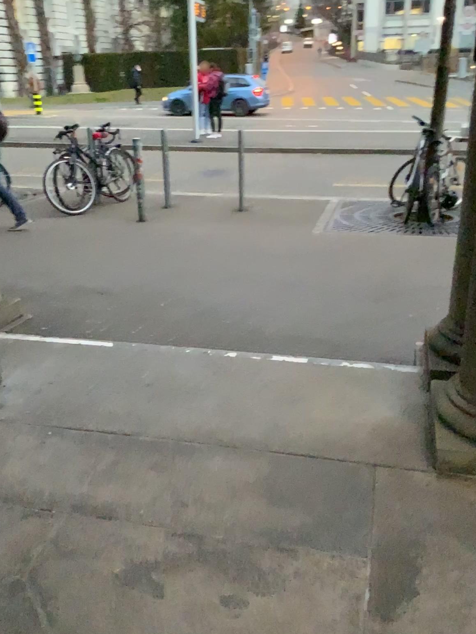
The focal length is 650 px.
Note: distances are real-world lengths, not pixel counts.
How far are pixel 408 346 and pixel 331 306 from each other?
0.84 meters

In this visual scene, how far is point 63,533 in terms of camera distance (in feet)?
6.80

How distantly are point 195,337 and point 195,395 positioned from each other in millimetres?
1106

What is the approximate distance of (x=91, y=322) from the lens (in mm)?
4326

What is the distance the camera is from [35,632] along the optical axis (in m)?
1.70

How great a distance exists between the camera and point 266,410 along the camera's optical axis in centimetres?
286

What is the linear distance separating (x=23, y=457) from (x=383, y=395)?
1.57 meters

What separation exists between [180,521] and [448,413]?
1.06 metres

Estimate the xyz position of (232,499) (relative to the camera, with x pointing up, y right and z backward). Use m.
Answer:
(-0.63, -0.02, -2.25)

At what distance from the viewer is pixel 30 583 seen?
1.87m

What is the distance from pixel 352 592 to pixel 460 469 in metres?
0.74

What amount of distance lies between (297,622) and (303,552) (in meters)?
0.28

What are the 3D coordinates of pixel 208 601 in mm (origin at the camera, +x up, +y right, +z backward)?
(-791, -83, -1804)

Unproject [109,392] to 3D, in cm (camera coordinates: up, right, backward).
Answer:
(-36, -60, -304)

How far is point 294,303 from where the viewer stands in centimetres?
470

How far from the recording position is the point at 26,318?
4.30 m

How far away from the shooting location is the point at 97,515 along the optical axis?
85.2 inches

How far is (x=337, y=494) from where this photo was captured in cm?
227
